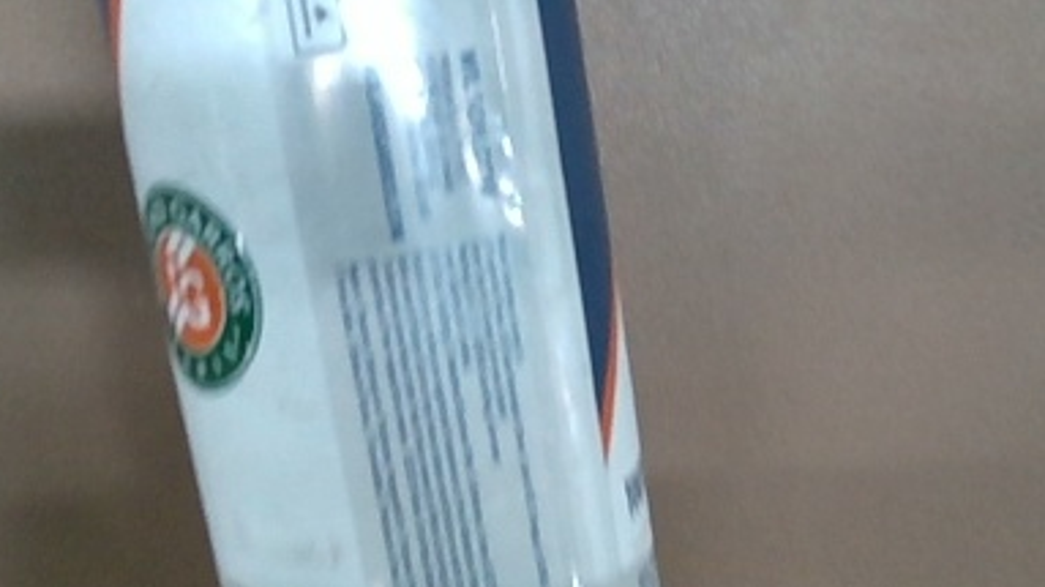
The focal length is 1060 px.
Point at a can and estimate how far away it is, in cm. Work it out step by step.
Position in the image: (399, 369)
Edges: (158, 280), (606, 215)
Size in the image = √((606 − 158)² + (280 − 215)²) = 453 px
Actual size ≈ 6.2 cm
Depth = focal length × actual size / size in the image = 1060 × 6.2 / 453 = 14.5 cm
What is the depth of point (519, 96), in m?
0.14
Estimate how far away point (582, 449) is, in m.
0.14
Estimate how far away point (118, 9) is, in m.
0.14
